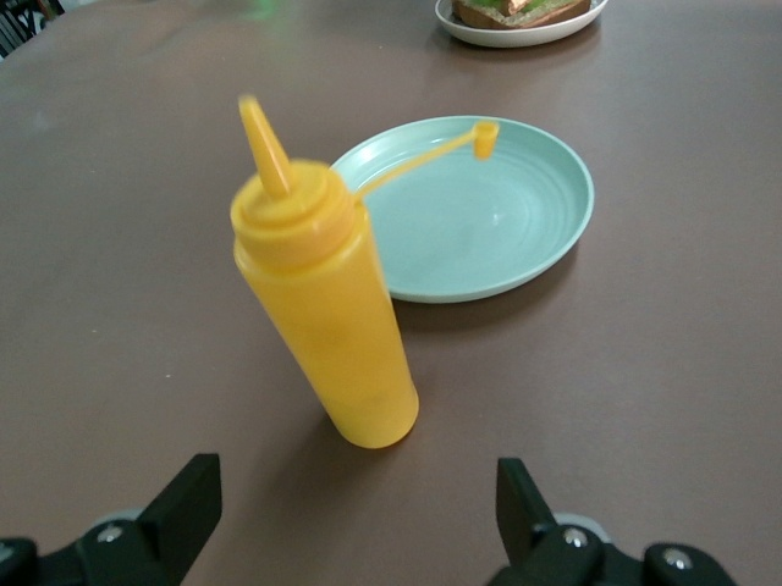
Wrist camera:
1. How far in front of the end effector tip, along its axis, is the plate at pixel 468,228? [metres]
0.180 metres.
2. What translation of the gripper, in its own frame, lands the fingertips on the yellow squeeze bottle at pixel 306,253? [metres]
0.015 metres left; 0.074 metres up; 0.019 metres back.
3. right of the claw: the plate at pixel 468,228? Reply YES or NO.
YES.
